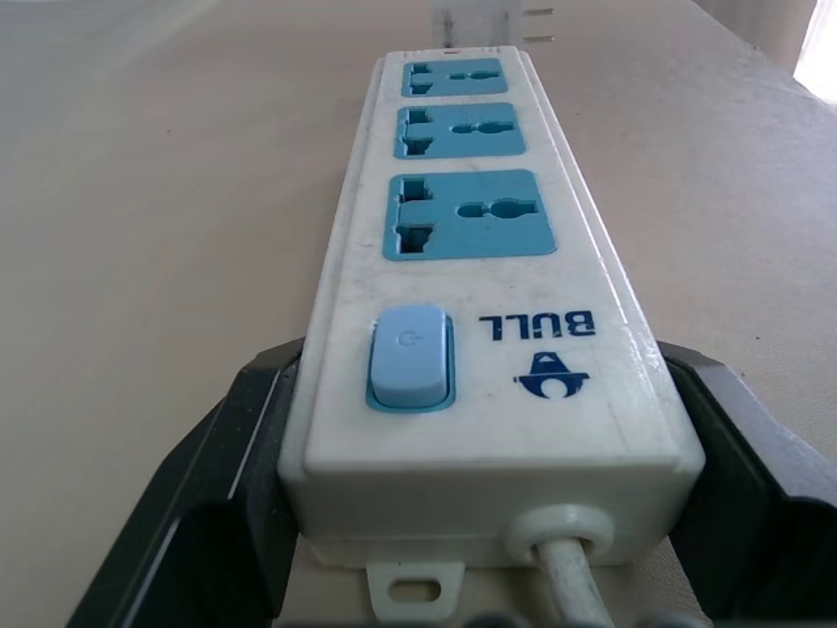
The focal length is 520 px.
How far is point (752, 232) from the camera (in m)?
0.145
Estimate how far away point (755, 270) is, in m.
0.133
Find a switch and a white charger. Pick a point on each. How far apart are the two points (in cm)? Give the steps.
Switch: at (408, 369), depth ≈ 7.1 cm
White charger: at (489, 418), depth ≈ 7.0 cm
Offset across the image ≈ 1.3 cm
Depth offset = 7.1 - 7.0 = 0.1 cm
Distance = √(offset across the image² + depth offset²) = √(1.3² + 0.1²) = 1.3 cm
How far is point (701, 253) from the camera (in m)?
0.139
